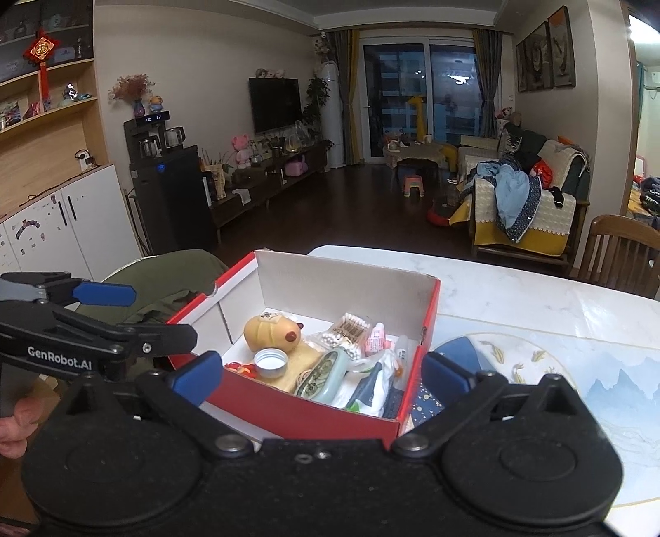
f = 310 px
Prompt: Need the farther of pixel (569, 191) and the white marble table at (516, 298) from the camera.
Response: In this photo, of pixel (569, 191) and the white marble table at (516, 298), the more distant one is pixel (569, 191).

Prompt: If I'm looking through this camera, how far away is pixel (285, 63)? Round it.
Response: The depth at pixel (285, 63) is 11 ft.

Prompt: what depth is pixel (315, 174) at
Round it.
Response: Measured from the camera, pixel (315, 174) is 14 ft away.

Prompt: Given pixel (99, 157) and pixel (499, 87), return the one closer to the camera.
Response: Measured from the camera, the closer of pixel (99, 157) and pixel (499, 87) is pixel (99, 157).

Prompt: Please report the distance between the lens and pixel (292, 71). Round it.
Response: In this image, the depth of pixel (292, 71) is roughly 11 ft.

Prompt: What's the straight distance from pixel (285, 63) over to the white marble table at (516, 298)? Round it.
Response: The distance separating pixel (285, 63) and the white marble table at (516, 298) is roughly 14 ft.

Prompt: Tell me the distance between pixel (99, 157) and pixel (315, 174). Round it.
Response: The estimated distance from pixel (315, 174) to pixel (99, 157) is 10 ft.

